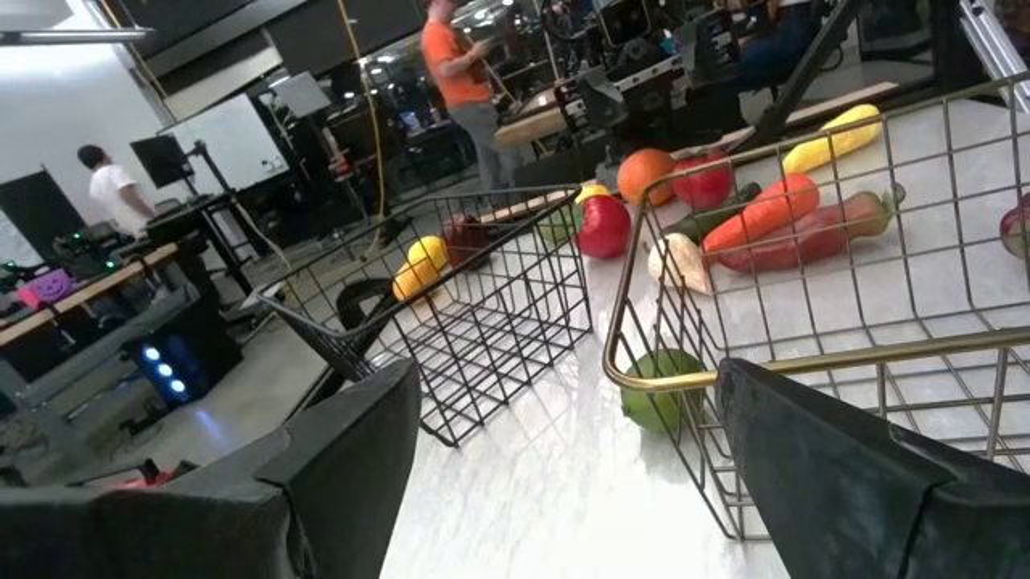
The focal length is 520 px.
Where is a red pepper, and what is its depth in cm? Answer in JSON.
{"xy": [821, 246], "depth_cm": 40.8}
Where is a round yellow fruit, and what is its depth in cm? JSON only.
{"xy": [409, 274], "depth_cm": 68.3}
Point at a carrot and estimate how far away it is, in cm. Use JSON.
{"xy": [766, 208], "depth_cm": 46.5}
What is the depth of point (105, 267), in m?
3.353
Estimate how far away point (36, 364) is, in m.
2.713
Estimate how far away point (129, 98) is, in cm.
433.2
